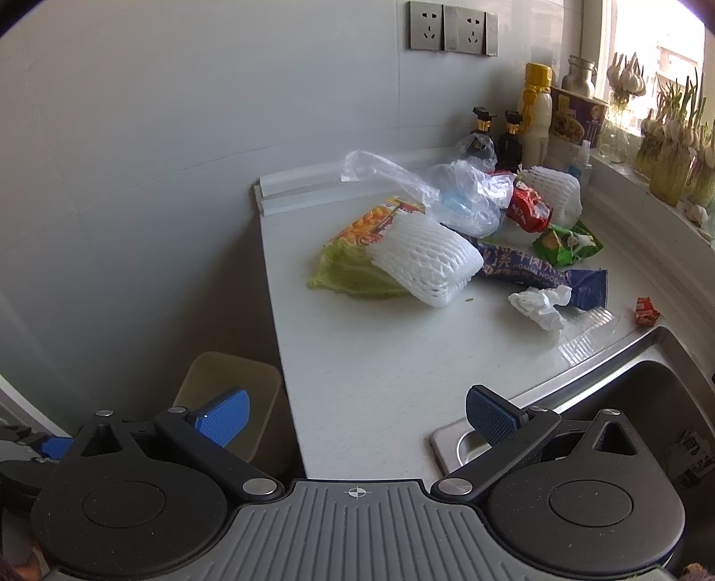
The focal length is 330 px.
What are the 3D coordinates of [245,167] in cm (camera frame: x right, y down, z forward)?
(-17.9, -22.7, 46.6)

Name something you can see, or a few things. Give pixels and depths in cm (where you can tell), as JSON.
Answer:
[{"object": "white foam net", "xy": [425, 264]}, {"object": "white counter", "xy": [380, 358], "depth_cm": 31.4}, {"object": "orange snack packet", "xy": [371, 221], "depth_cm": 43.2}, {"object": "small red wrapper", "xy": [646, 311], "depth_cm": 31.4}, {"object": "steel sink", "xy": [626, 402]}, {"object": "cabbage leaf", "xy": [349, 273], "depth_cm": 37.8}]

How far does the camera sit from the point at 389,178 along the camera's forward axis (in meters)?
0.313

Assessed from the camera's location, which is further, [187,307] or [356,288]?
[187,307]

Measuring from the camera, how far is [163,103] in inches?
13.66

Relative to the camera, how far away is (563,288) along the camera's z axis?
1.004ft

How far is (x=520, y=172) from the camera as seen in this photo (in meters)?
0.440

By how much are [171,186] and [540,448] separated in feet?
1.837

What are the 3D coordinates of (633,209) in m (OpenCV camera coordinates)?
(0.445, -0.168, 0.387)

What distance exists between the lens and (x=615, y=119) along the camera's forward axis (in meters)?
0.378

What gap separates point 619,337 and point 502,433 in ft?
1.116

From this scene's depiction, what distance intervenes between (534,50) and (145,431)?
28.99 inches

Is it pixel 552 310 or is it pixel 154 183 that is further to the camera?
pixel 154 183

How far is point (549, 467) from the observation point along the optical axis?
57 mm

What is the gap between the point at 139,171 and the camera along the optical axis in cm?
40.4

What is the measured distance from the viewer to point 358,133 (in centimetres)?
48.2

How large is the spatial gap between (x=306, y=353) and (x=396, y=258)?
0.128m

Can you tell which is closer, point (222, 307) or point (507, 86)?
point (507, 86)
